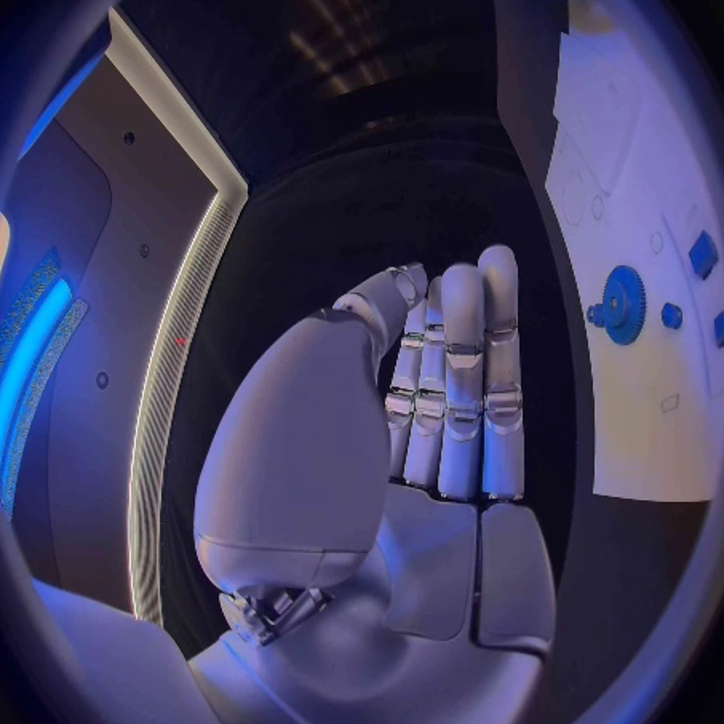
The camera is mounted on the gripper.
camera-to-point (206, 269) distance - 1257 millimetres
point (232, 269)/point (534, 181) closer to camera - point (534, 181)
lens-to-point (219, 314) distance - 1051 millimetres
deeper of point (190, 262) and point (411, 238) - point (190, 262)
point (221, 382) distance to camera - 865 millimetres
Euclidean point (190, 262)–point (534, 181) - 1777 millimetres
